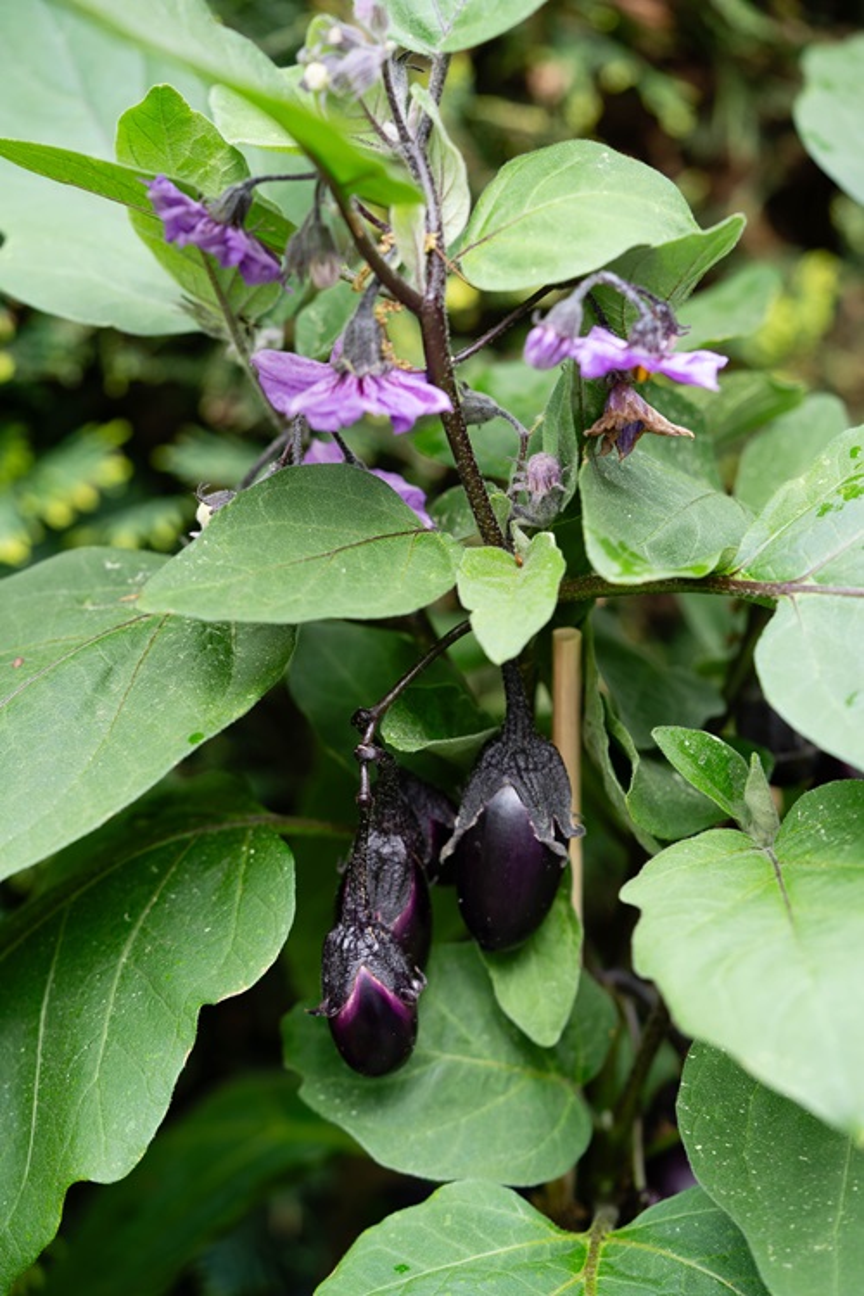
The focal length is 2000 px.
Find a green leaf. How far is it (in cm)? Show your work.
Pixel: (308, 553)
Edges: (149, 584), (450, 540)
Size in pixels = sqrt((450 - 149)**2 + (584 - 540)**2) = 304 px
Actual size ~ 7.2 cm
Distance = focal length * actual size / size in pixels = 2000 * 7.2 / 304 = 47.4 cm
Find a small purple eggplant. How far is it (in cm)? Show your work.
Pixel: (514, 828)
Edges: (496, 949), (514, 662)
Size in pixels = sqrt((514 - 496)**2 + (949 - 662)**2) = 288 px
Actual size ~ 7.3 cm
Distance = focal length * actual size / size in pixels = 2000 * 7.3 / 288 = 50.7 cm
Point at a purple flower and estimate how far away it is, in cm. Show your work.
Pixel: (617, 349)
Edges: (529, 334), (721, 368)
Size in pixels = sqrt((721 - 529)**2 + (368 - 334)**2) = 195 px
Actual size ~ 4.5 cm
Distance = focal length * actual size / size in pixels = 2000 * 4.5 / 195 = 46.2 cm
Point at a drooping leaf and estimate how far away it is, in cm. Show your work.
Pixel: (458, 1087)
Edges: (285, 1060), (583, 1105)
Size in pixels = sqrt((583 - 285)**2 + (1105 - 1060)**2) = 301 px
Actual size ~ 8.3 cm
Distance = focal length * actual size / size in pixels = 2000 * 8.3 / 301 = 55.1 cm
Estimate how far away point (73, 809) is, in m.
0.470
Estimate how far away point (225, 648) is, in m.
0.510
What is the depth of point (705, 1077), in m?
0.489
